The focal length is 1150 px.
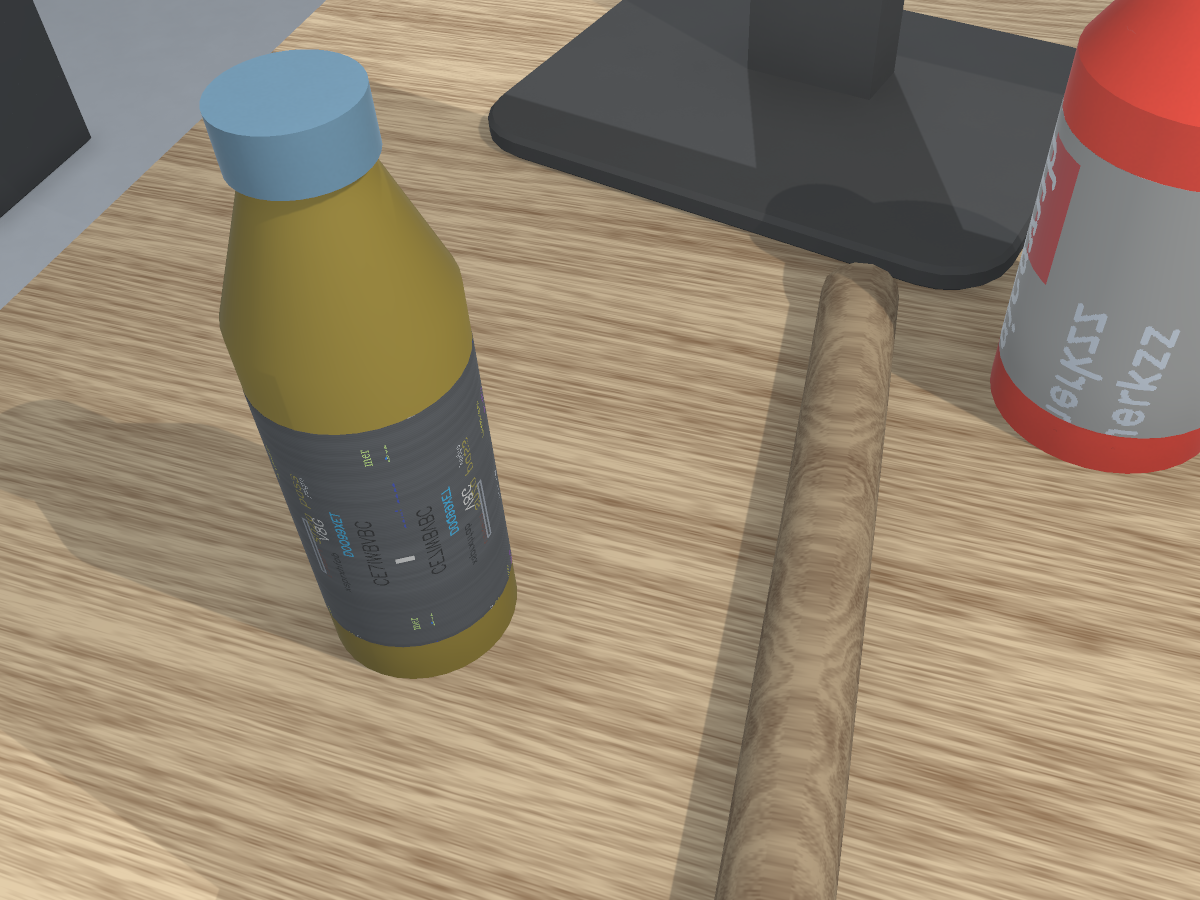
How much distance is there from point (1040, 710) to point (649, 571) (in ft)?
0.35

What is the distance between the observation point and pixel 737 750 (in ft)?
0.92

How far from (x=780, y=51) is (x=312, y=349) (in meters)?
0.32

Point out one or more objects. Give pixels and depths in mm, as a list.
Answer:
- bottle (359, 367): 222 mm

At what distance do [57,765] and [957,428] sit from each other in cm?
26.7

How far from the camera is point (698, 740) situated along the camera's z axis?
284 millimetres

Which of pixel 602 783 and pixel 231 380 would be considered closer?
pixel 602 783

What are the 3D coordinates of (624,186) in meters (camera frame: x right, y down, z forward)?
(0.009, -0.101, 0.441)

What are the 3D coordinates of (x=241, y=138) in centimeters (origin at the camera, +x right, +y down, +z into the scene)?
(-6.1, -5.3, 19.6)

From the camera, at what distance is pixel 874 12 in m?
0.44

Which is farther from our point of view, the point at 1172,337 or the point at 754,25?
the point at 754,25

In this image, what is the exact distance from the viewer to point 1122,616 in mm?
302

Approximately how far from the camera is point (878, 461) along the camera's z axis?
319mm

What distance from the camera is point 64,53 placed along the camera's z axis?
191.1 cm

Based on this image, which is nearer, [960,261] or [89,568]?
[89,568]

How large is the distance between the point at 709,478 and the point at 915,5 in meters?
0.31

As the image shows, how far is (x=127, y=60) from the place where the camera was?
1.88 meters

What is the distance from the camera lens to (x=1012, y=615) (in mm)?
304
